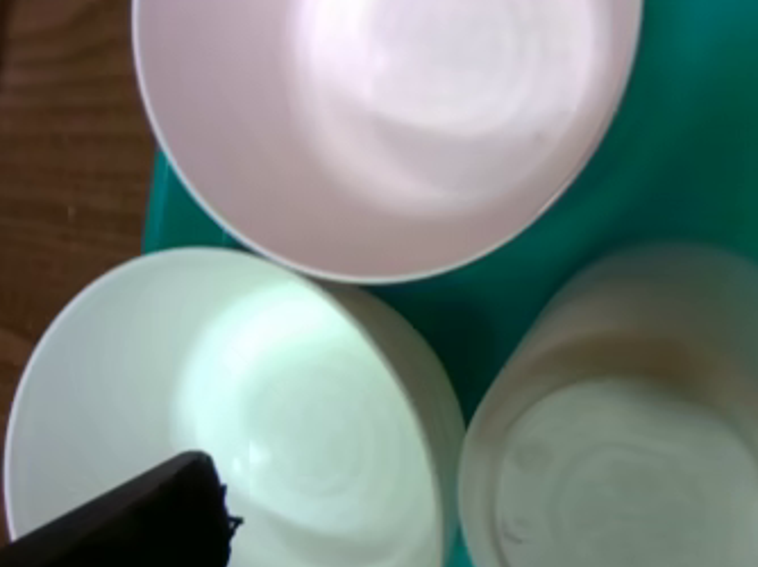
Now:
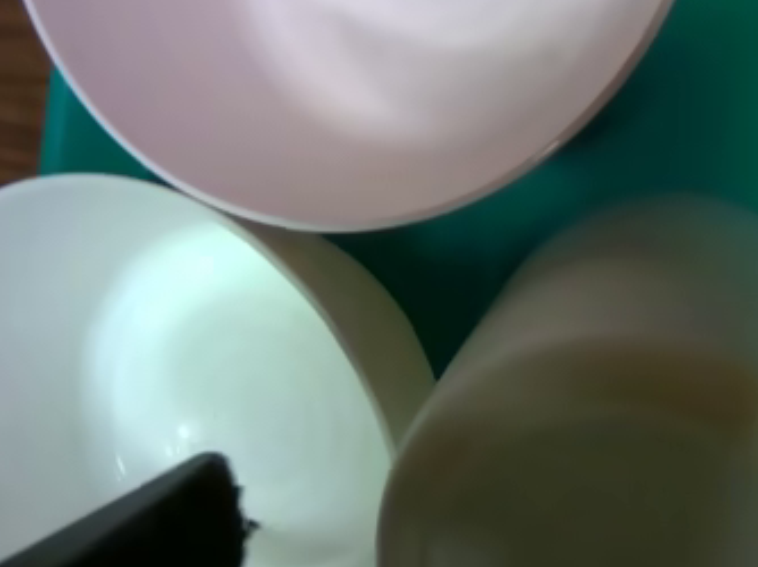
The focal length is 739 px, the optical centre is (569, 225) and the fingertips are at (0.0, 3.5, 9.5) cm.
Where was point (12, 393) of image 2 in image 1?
[122, 426]
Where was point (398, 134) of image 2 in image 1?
[426, 207]
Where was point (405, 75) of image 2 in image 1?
[429, 161]
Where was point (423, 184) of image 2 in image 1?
[448, 245]
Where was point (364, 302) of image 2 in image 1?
[406, 340]
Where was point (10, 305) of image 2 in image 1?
[125, 354]
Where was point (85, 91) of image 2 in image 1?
[187, 177]
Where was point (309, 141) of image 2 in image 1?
[358, 215]
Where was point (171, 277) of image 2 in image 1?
[251, 329]
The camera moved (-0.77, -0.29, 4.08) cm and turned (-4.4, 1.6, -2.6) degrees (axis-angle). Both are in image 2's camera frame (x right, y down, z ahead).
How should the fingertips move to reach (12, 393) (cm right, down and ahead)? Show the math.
Same point in image 1: (122, 426)
Lens distortion: small
With the camera's turn undone = (122, 426) rotated by (4.4, -1.6, 2.6) degrees = (94, 348)
Shift in x = 94 − 12 = 82 px
Pixels from centre = 94 − 569 = -475 px
Depth = (focal length × move right − pixels from centre × move ahead) ÷ shift = (739 × (-0.77) − (-475) × 4.08) ÷ 82 = (-569.03 − (-1938)) ÷ 82 = 1368.97 ÷ 82 = 16.7 cm
Right of the camera ≈ -12.8 cm
Down from the camera ≈ 3.8 cm
From the fingertips = (right, down, depth) − fingertips = (-12.8, 3.8, 16.7) − (0.0, 3.5, 9.5) = (-12.8, 0.3, 7.2) cm
Between the fingers? no
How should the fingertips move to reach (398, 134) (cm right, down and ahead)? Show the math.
Same point in image 1: (426, 207)
Lens distortion: small
With the camera's turn undone = (426, 207) rotated by (4.4, -1.6, 2.6) degrees = (406, 143)
Shift in y = 143 − 134 = 9 px, too small to triangulate
Estimated depth ≈ 15.2 cm
Right of the camera = (x − centre x) × depth ÷ focal length = (398 − 569) × 15.2 ÷ 739 = -3.5 cm
Down from the camera = (y − centre y) × depth ÷ focal length = (134 − 225) × 15.2 ÷ 739 = -1.9 cm
From the fingertips = (right, down, depth) − fingertips = (-3.5, -1.9, 15.2) − (0.0, 3.5, 9.5) = (-3.5, -5.4, 5.7) cm
Between the fingers? no
